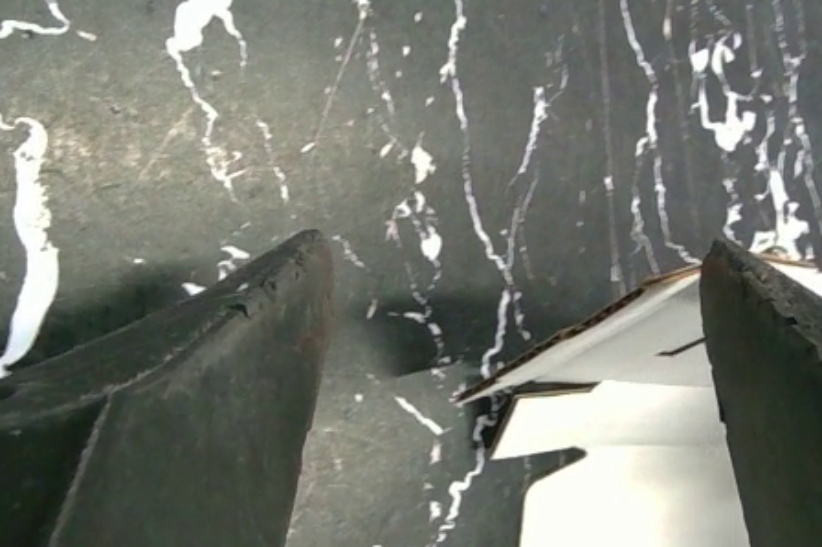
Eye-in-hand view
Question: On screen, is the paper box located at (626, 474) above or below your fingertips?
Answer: below

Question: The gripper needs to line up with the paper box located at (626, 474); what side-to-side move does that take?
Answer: right: 3.4 cm

